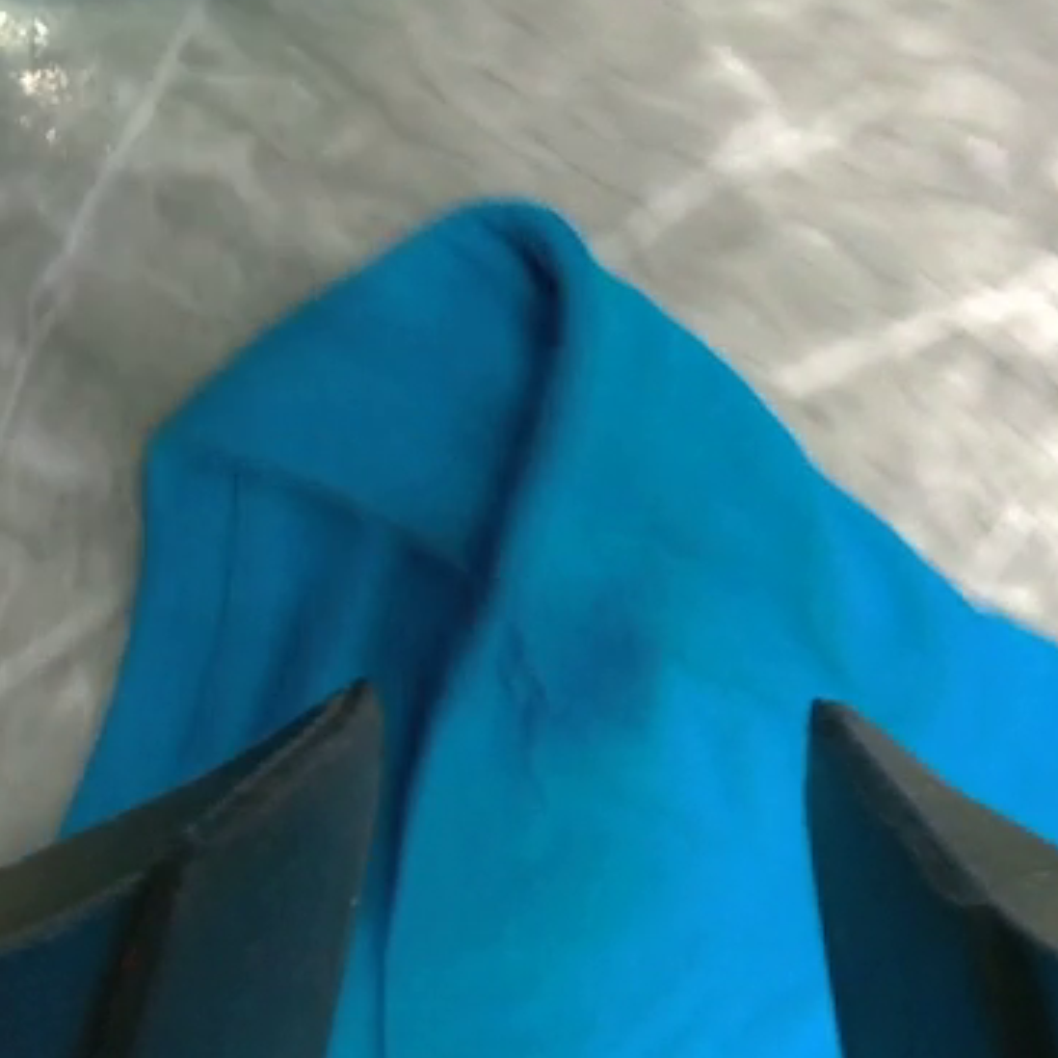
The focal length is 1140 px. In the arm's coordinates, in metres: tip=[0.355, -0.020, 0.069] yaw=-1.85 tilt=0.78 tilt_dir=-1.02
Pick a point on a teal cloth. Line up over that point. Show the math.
Teal cloth: at (475, 489)
Going straight down, the gripper lands at: (422, 597)
Error right in the image: about 0.011 m
Error up in the image: about 0.018 m
Image right, in the arm's axes = (cos(yaw), sin(yaw)) = (cos(-1.85), sin(-1.85)) = (-0.276, -0.961)
Image up, in the arm's axes = (-sin(yaw), cos(yaw)) = (0.961, -0.276)
Move = error right * image right + error up * image up = 0.011 * (-0.276, -0.961) + 0.018 * (0.961, -0.276) = (0.014, -0.016) m
Target = tip + move = (0.355, -0.020) + (0.014, -0.016) = (0.369, -0.036) m
Length of the move = sqrt(0.014^2 + (-0.016)^2) = 0.021 m
Already lined up (within 0.02 m)? 0.021 >= 0.02, so no
